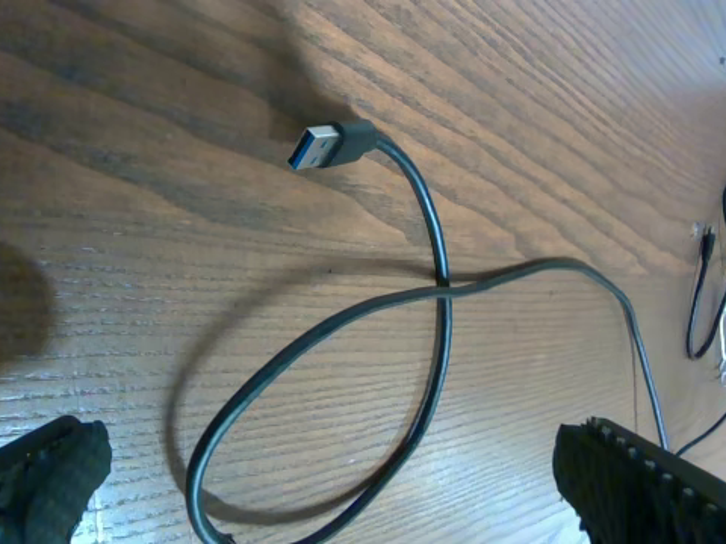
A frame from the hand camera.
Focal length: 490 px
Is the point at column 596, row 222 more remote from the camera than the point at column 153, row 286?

Yes

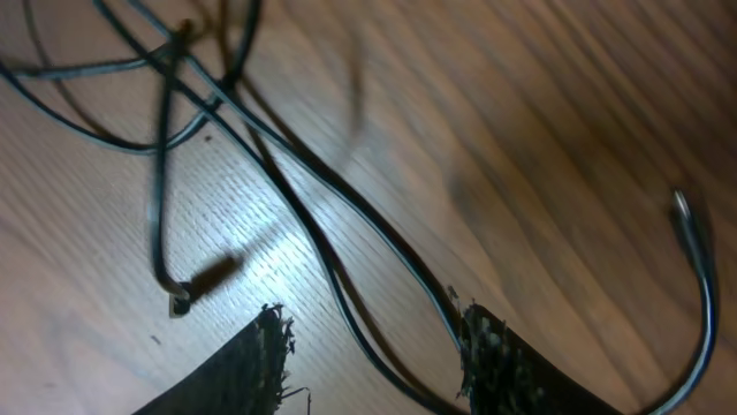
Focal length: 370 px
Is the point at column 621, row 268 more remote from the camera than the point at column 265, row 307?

No

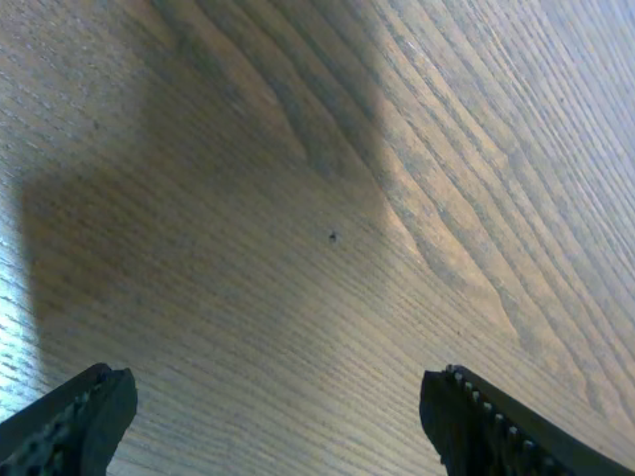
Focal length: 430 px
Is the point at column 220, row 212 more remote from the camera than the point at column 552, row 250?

No

